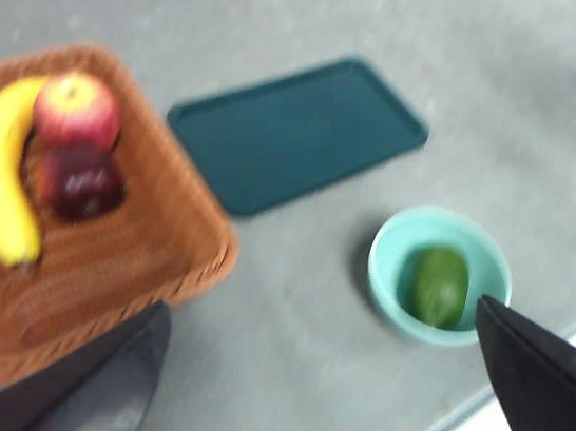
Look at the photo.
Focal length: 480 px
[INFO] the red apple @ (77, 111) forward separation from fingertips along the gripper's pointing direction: 294 millimetres
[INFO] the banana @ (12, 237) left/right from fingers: 235 millimetres left
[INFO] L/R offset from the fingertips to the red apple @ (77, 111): 207 millimetres left
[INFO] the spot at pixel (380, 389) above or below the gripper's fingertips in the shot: below
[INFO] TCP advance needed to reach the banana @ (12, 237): 221 millimetres
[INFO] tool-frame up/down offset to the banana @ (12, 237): 84 millimetres down
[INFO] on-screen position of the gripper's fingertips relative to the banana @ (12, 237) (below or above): below
